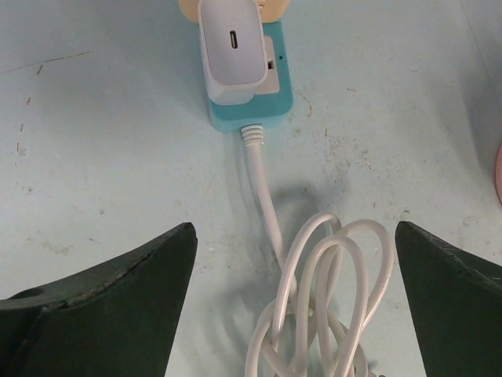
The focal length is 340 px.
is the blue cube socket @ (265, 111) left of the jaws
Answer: yes
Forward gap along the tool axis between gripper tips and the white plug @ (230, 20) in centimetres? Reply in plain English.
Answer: The approach-axis offset between the TCP and the white plug @ (230, 20) is 7.2cm.
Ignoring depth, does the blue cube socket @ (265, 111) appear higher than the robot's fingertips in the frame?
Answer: Yes.
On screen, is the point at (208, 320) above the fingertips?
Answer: No.
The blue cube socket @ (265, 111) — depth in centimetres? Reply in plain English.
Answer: From the look of it, the blue cube socket @ (265, 111) is 19.6cm from the camera.
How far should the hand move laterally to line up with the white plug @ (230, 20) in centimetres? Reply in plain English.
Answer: In the left-right direction, the white plug @ (230, 20) is displaced from the claw by 2.9cm left.
